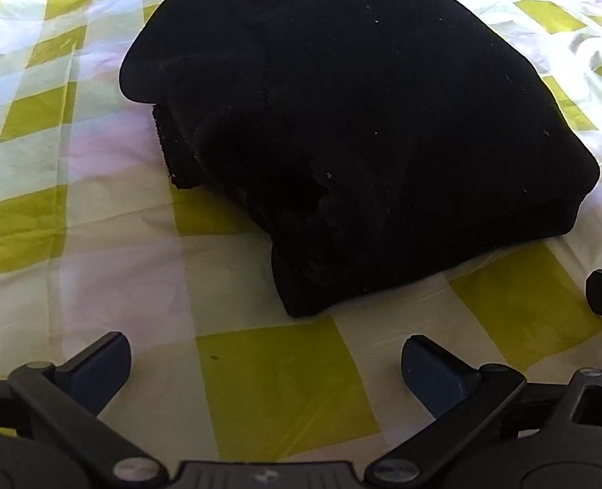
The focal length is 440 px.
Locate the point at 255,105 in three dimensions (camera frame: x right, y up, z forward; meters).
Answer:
(-0.016, 0.050, 0.154)

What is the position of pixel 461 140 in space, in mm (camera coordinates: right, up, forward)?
(57, 37, 147)

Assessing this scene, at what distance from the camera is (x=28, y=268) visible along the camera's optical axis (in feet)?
0.577

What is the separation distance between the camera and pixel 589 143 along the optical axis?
22.7 cm

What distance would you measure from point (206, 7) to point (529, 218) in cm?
20.7

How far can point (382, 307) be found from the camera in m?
0.177

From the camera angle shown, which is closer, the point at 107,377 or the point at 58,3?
the point at 107,377

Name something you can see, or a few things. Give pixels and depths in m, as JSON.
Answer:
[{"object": "folded black garment", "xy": [351, 109], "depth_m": 0.147}]

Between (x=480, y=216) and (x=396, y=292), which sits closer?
(x=480, y=216)

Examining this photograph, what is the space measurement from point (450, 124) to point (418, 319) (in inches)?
3.04

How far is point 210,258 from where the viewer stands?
0.188 m

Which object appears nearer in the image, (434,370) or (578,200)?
(434,370)

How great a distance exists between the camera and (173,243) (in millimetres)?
192

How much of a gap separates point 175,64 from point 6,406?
0.159 m

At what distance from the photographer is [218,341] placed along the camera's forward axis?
16.3cm

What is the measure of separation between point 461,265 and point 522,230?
1.28 inches

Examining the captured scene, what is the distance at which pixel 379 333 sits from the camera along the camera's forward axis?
17.0cm

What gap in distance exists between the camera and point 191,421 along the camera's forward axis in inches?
5.55
